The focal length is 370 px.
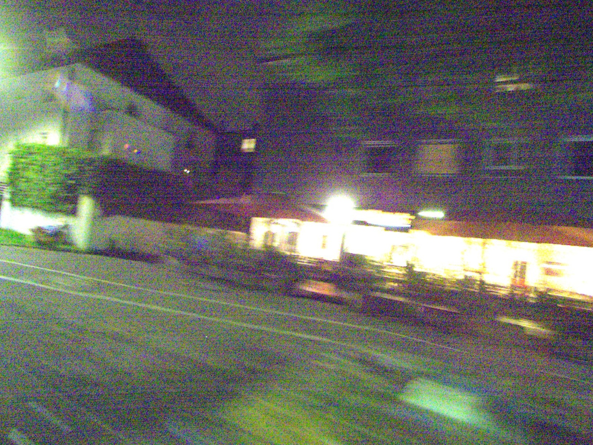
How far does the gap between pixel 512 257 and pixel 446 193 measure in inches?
445

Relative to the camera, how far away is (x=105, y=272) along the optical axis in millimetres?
9195

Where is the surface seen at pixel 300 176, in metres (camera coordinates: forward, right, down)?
(16.27, 0.14, -1.95)

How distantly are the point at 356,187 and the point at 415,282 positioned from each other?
673 cm

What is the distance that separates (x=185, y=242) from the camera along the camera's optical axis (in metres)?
12.1

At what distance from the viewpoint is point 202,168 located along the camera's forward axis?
78.9ft

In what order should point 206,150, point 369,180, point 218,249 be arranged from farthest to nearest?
point 206,150 → point 369,180 → point 218,249

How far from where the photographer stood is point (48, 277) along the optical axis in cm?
721

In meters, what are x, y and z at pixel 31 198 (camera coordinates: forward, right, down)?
(13.67, -10.33, -0.91)

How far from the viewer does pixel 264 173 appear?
1713 cm

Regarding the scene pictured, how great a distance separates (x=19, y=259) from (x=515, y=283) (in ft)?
35.0

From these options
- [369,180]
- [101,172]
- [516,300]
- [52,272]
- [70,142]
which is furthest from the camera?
[70,142]

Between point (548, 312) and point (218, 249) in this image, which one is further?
point (218, 249)

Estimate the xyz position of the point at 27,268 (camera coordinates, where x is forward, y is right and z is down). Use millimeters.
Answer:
(7830, -6039, 991)

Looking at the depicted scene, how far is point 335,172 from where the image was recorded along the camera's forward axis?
1556 cm

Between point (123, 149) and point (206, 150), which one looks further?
point (206, 150)

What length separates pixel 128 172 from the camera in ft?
45.7

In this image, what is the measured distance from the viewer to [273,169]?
17.0 metres

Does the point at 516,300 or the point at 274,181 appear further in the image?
the point at 274,181

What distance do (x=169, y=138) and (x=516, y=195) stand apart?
1935 cm

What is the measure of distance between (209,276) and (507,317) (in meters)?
9.85

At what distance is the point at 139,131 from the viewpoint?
18.0 meters

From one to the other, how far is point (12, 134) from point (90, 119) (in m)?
5.35
